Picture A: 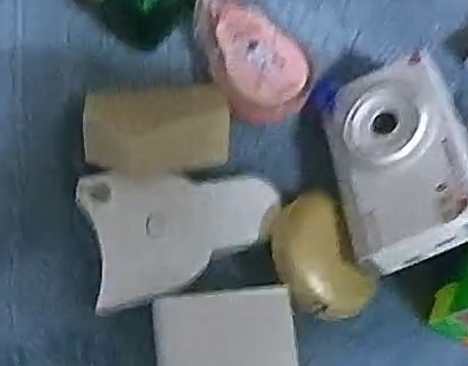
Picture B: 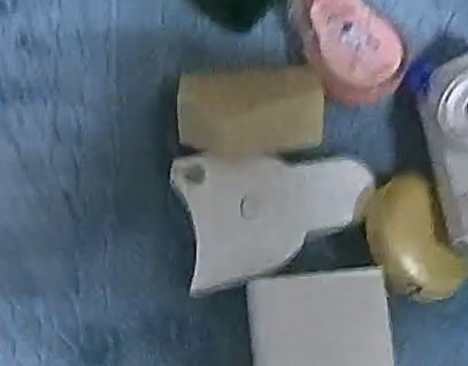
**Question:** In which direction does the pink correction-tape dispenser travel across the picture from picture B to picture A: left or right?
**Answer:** left

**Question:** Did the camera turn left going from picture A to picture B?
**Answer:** yes

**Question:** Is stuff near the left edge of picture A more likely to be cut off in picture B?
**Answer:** no

